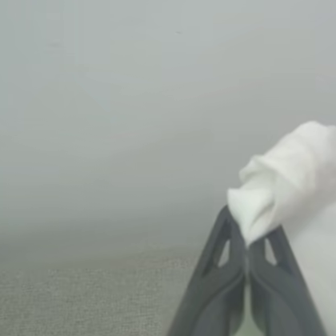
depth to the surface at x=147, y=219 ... 54.7 cm
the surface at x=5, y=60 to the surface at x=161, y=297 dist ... 27.2 cm
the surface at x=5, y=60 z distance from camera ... 42.2 cm
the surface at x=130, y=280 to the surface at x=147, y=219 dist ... 17.6 cm
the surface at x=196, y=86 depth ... 43.1 cm
